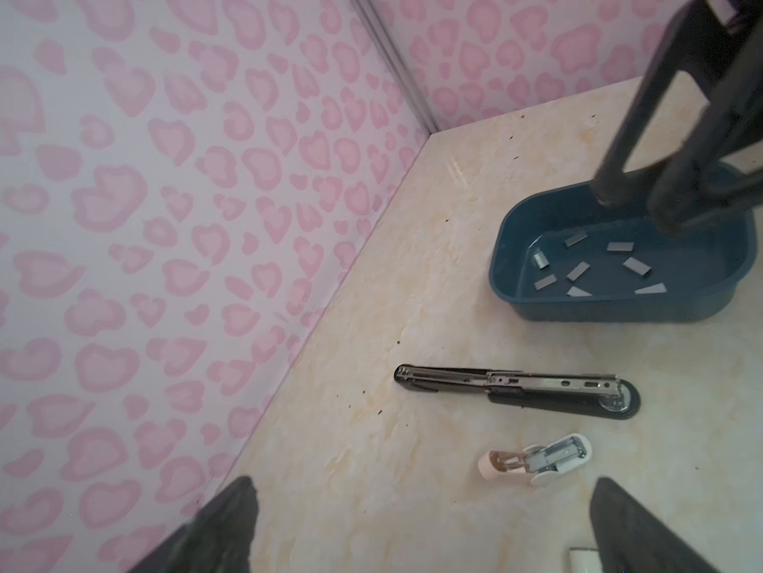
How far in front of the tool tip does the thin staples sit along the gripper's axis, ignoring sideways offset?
33.6 cm

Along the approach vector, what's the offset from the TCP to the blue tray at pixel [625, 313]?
24.2 cm

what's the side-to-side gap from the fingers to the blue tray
right: 21.5 cm

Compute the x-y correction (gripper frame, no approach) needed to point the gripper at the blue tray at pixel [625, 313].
right: 21.5 cm, down: 7.8 cm

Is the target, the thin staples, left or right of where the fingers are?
right

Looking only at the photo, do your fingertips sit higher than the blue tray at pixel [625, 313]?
no

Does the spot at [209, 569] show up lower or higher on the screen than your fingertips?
lower

